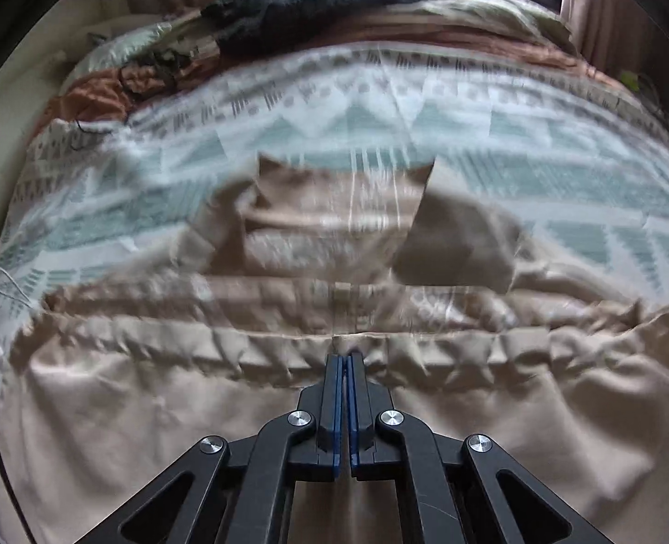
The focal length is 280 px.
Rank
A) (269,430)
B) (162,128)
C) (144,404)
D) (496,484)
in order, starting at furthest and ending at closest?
(162,128) > (144,404) > (269,430) > (496,484)

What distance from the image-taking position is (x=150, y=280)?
141 millimetres

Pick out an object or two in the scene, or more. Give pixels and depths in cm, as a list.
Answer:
- beige garment (154, 424): 10.7 cm

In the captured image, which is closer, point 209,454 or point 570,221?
point 209,454

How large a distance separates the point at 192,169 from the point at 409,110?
21.5cm

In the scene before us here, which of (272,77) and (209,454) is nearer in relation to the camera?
(209,454)

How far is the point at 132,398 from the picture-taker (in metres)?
0.12

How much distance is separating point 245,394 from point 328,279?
6.5cm

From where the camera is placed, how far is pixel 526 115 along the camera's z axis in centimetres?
23.4

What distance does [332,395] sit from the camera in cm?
8.8

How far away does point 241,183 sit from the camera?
15.9 cm

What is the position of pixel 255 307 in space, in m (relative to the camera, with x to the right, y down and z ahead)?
(-0.037, 0.016, 0.128)

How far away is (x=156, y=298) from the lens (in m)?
0.13

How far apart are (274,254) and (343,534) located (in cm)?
13.6

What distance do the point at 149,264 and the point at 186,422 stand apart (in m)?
0.10

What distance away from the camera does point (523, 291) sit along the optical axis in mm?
112

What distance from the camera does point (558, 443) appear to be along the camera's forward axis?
0.07 meters

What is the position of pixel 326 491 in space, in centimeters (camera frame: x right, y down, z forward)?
(-0.4, 8.6, 8.8)
